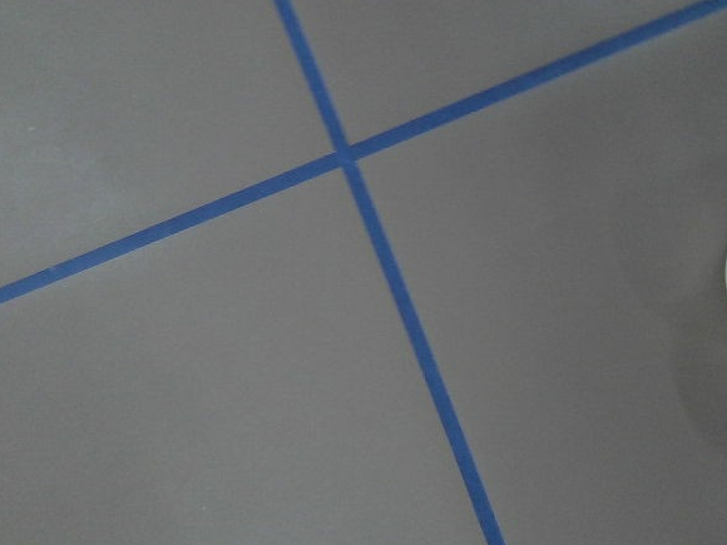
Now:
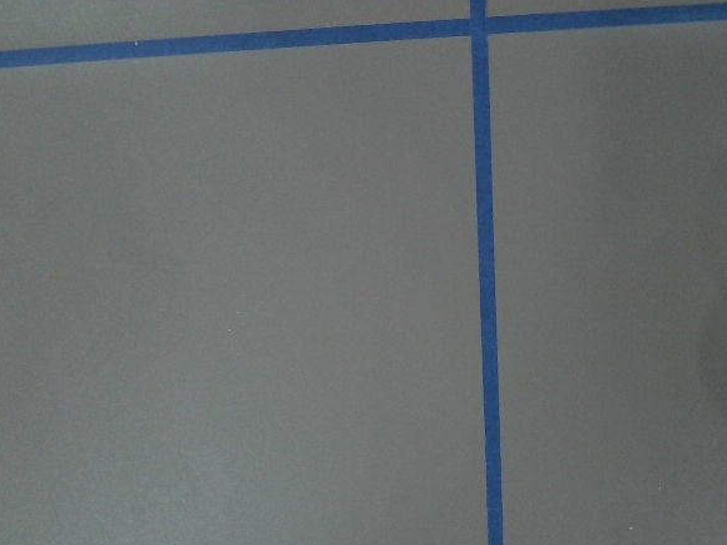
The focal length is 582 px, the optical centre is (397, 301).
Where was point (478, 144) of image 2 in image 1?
[380, 261]
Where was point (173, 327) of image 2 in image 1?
[144, 526]
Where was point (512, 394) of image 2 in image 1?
[497, 499]
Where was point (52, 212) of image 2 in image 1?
[10, 446]
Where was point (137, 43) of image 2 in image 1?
[50, 269]
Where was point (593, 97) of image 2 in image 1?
[475, 183]
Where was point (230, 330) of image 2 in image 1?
[197, 513]
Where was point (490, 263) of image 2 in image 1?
[430, 371]
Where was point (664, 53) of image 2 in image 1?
[528, 121]
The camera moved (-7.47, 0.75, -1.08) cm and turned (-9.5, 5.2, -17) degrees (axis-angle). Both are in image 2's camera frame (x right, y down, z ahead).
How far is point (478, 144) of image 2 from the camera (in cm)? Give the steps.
Match in image 1: (380, 261)
Lens distortion: small
Without the rotation = (380, 261) rotated by (9.5, -5.2, 17) degrees = (354, 152)
Parallax in x = 354 - 478 = -124 px
Pixels from centre = 354 - 397 = -43 px
Depth = (focal length * move right - pixels from centre * move ahead) / parallax = (582 * (-7.47) - (-43) * (-1.08)) / (-124) = (-4347.54 - 46.44) / (-124) = -4393.98 / (-124) = 35.4 cm
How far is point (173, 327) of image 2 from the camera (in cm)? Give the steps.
Match in image 1: (144, 526)
Lens distortion: small
Without the rotation = (144, 526) rotated by (9.5, -5.2, 17) degrees = (48, 340)
Parallax in x = 48 - 173 = -125 px
Pixels from centre = 48 - 397 = -349 px
Depth = (focal length * move right - pixels from centre * move ahead) / parallax = (582 * (-7.47) - (-349) * (-1.08)) / (-125) = (-4347.54 - 376.92) / (-125) = -4724.46 / (-125) = 37.8 cm
